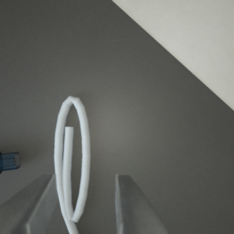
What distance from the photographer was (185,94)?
144 mm

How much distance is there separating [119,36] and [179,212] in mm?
148

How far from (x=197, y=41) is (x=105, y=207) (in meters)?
0.152

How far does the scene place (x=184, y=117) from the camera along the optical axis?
0.143m

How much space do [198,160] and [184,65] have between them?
0.077m

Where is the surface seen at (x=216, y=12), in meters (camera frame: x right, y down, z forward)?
(0.081, -0.086, 0.148)

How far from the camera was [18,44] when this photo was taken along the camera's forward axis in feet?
0.445

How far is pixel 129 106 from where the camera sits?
140 mm

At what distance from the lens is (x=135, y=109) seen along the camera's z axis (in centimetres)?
14.0

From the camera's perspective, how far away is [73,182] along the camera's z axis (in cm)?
13.5

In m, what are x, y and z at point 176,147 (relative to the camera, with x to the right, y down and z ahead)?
(0.047, 0.025, 0.142)

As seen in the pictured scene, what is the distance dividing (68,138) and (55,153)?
0.046 ft

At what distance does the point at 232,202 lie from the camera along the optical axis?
14.4cm

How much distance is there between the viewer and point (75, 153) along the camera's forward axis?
136mm

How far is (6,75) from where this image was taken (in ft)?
0.440

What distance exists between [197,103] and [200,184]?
0.065 m

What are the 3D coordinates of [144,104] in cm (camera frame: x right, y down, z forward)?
(2.1, -1.0, 14.1)

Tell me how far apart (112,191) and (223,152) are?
0.307 ft
